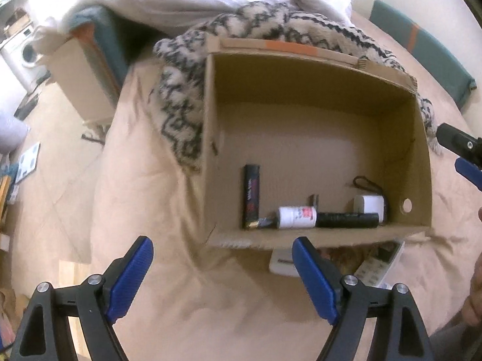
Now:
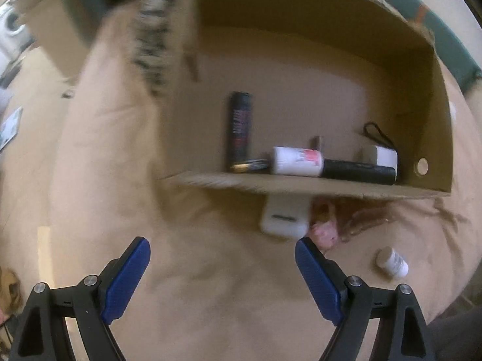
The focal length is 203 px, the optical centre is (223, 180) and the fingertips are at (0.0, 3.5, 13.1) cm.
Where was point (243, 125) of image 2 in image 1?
[254, 192]
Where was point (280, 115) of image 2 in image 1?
[283, 179]
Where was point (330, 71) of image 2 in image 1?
[324, 132]
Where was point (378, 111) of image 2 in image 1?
[367, 162]
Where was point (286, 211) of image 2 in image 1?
[289, 257]
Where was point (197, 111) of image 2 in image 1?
[218, 180]
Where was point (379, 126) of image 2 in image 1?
[367, 177]
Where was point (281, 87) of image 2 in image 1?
[283, 154]
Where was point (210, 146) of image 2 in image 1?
[229, 209]
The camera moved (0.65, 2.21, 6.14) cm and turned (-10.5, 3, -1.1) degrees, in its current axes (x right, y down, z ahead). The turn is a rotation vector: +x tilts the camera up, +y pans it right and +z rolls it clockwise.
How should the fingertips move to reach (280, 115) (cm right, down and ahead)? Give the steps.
Match in image 1: (283, 179)
Lens distortion: too large to triangulate
Estimated depth ~ 20.2 cm
Right of the camera ~ 6.1 cm
Down from the camera ~ -6.9 cm
From the fingertips = (right, down, depth) - fingertips = (6.1, -6.9, 20.2) - (0.0, 3.5, 13.1) = (6.1, -10.4, 7.1) cm
Is that point where the fingertips would close? no
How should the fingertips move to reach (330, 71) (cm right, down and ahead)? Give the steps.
Match in image 1: (324, 132)
Lens distortion: too large to triangulate
Estimated depth ~ 20.3 cm
Right of the camera ~ 13.6 cm
Down from the camera ~ -13.8 cm
From the fingertips = (right, down, depth) - fingertips = (13.6, -13.8, 20.3) - (0.0, 3.5, 13.1) = (13.6, -17.3, 7.2) cm
Is that point where the fingertips would close? no
